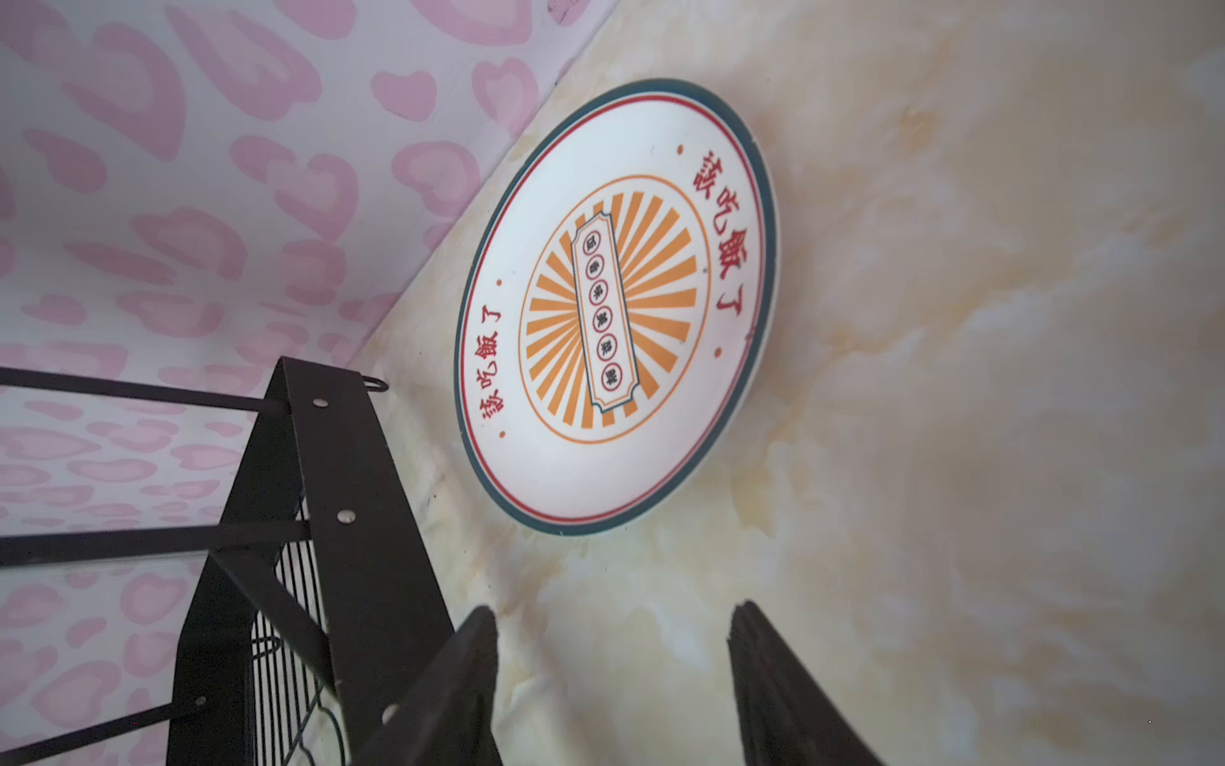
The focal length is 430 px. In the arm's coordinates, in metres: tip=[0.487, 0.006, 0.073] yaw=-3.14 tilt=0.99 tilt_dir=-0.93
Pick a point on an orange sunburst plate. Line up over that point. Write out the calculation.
Orange sunburst plate: at (617, 304)
Where the gripper would land: (730, 592)
Error right in the image ~ -0.040 m
Error up in the image ~ 0.104 m
Image right, in the arm's axes = (cos(yaw), sin(yaw)) = (cos(-3.14), sin(-3.14)) = (-1.000, -0.002)
Image up, in the arm's axes = (-sin(yaw), cos(yaw)) = (0.002, -1.000)
Move = error right * image right + error up * image up = -0.040 * (-1.000, -0.002) + 0.104 * (0.002, -1.000) = (0.040, -0.104) m
New position = tip + move = (0.487, 0.006) + (0.040, -0.104) = (0.527, -0.098) m
Distance to move = sqrt(0.040**2 + (-0.104)**2) = 0.111 m
Lined up before moving (within 0.02 m)? 0.111 >= 0.02, so no
